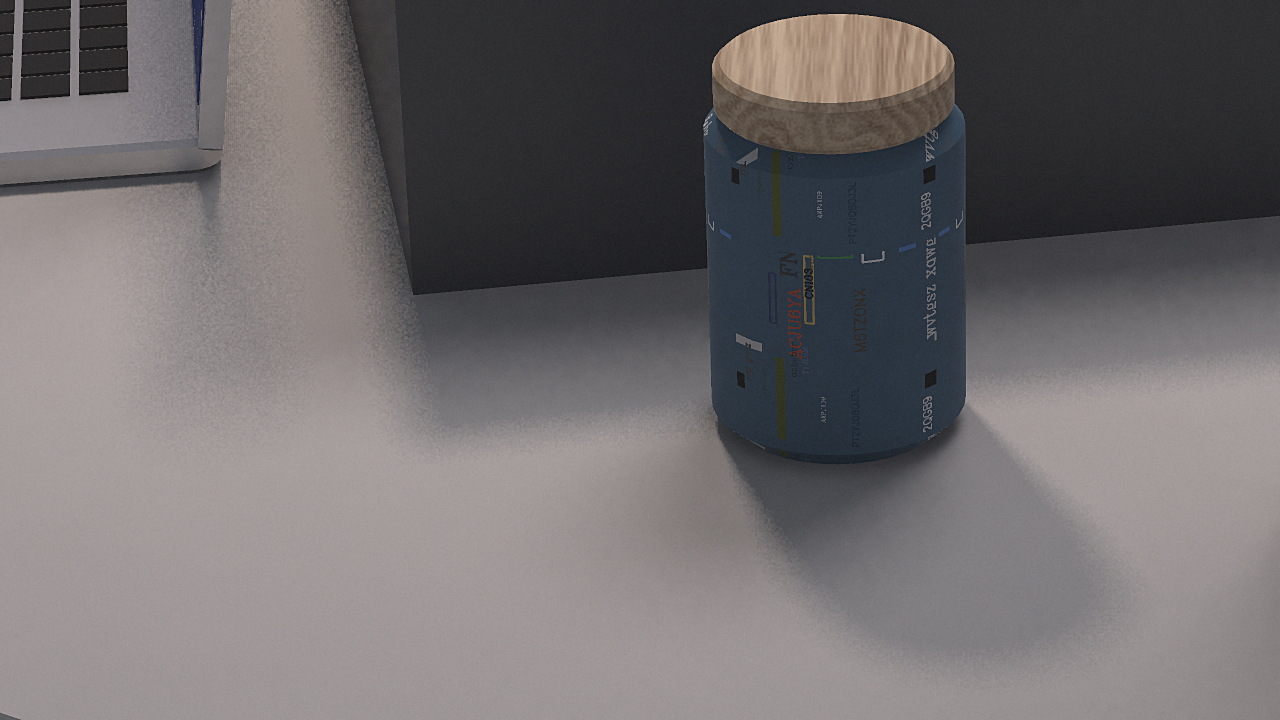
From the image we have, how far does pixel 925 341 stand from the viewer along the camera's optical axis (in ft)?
4.165

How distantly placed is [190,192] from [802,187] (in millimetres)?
289

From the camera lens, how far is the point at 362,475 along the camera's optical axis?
1288 mm

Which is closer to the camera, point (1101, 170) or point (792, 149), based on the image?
point (792, 149)

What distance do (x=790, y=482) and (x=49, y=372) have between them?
229 millimetres

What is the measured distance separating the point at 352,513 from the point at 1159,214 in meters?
0.291

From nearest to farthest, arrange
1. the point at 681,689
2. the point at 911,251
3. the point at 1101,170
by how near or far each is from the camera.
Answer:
the point at 681,689 < the point at 911,251 < the point at 1101,170

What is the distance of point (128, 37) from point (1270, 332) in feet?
1.375

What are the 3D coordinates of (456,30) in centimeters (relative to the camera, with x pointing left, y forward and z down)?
(5.4, 135.4, -9.6)

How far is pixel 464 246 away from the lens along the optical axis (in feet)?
4.544

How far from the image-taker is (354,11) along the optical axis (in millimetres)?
1563

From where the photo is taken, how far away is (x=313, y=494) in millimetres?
1278

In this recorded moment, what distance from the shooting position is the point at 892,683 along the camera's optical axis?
117.7 cm

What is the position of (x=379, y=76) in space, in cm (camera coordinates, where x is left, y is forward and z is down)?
(8.2, 145.7, -8.9)

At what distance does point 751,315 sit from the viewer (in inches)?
49.88

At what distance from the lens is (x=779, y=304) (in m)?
1.260

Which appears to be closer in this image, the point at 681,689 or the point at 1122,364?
the point at 681,689

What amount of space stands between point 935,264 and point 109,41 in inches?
15.31

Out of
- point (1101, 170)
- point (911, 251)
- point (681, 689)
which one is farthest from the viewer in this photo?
point (1101, 170)

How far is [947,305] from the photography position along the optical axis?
1.273 m

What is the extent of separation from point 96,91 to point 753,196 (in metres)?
0.331

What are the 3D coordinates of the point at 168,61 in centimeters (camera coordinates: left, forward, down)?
(15.6, 152.8, -9.9)
